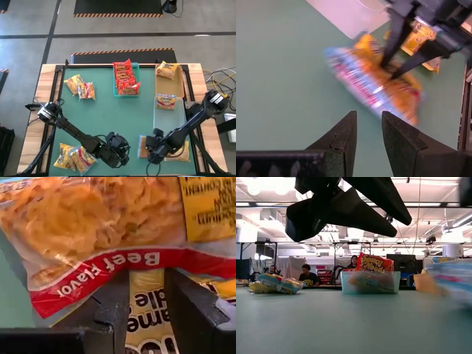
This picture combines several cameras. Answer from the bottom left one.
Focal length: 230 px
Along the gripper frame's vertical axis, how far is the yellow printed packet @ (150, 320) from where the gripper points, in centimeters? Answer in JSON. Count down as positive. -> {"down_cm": 1}
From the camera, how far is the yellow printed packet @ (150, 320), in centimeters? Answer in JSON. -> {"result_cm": 10}
